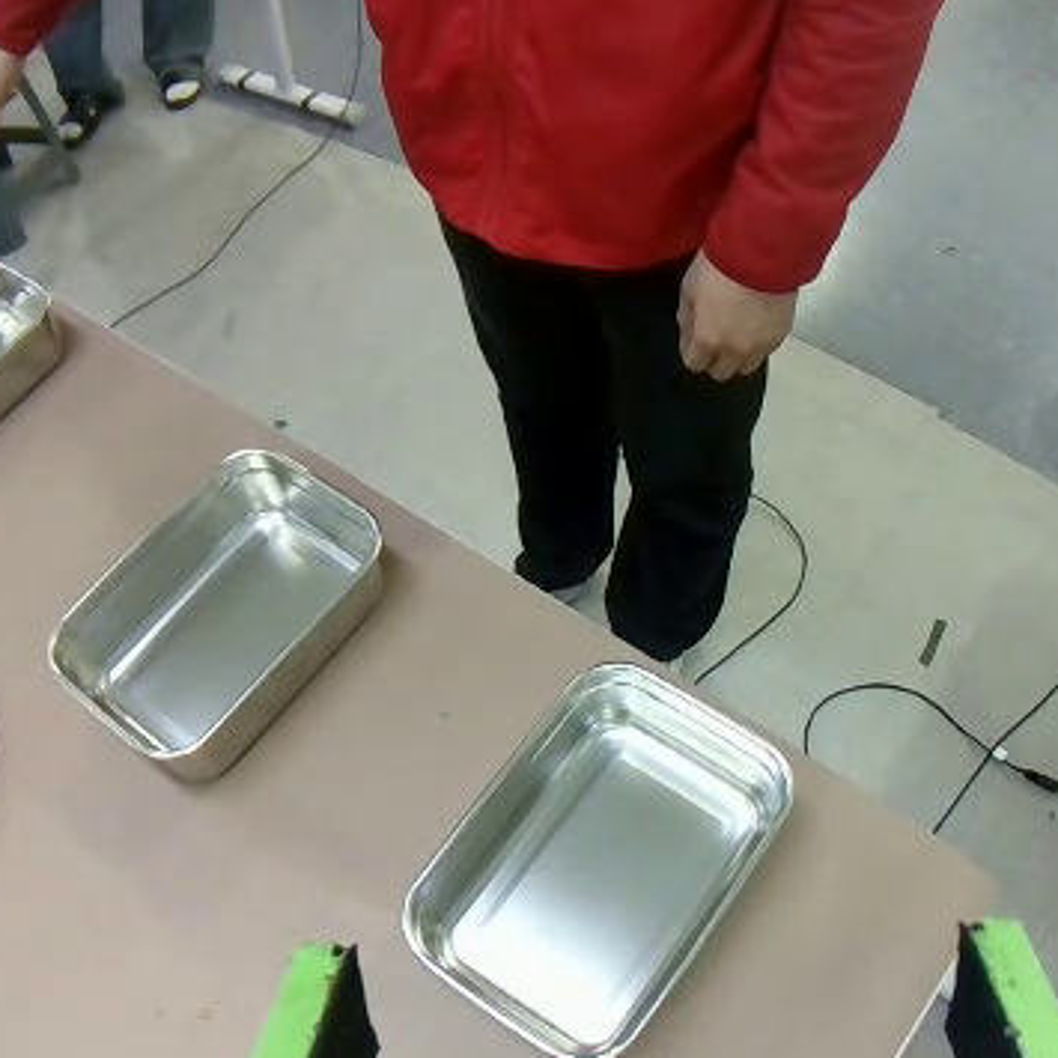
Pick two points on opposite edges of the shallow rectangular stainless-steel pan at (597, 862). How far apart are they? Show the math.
Real span ≈ 18.9 cm
Edges: (489, 1009), (710, 708)
Apparent span = √((710 − 489)² + (1009 − 708)²) = 373 px
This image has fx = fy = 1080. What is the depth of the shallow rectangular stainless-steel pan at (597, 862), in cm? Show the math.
Depth = focal length × real span / apparent span = 1080 × 18.9 / 373 = 54.7 cm
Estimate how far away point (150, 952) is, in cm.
52.8
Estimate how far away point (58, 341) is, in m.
0.71
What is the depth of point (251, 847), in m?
0.56
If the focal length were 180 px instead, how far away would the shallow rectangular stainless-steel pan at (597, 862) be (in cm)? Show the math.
Depth = focal length × real span / apparent span = 180 × 18.9 / 373 = 9.1 cm
